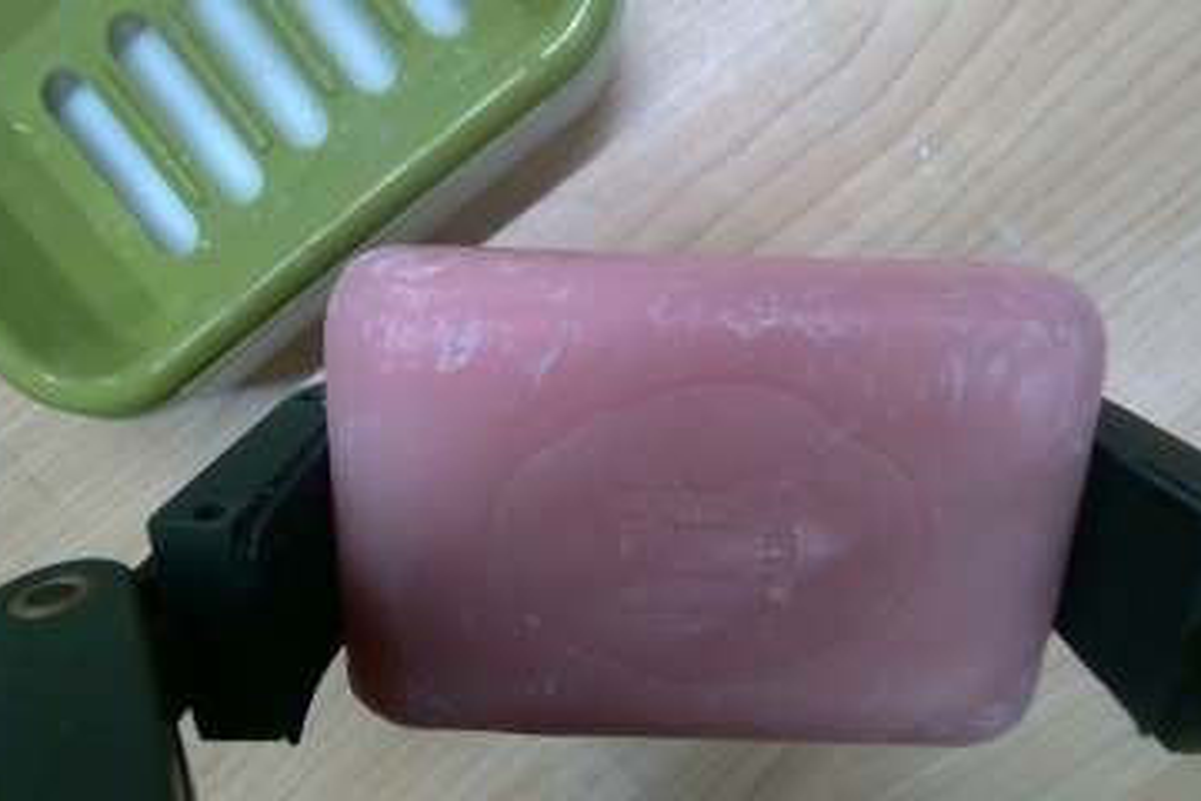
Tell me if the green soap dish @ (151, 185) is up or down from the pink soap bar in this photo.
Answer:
up
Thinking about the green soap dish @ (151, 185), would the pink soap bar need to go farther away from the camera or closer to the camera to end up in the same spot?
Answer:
farther
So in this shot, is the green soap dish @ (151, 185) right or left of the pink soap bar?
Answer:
left
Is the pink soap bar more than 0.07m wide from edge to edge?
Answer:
No.
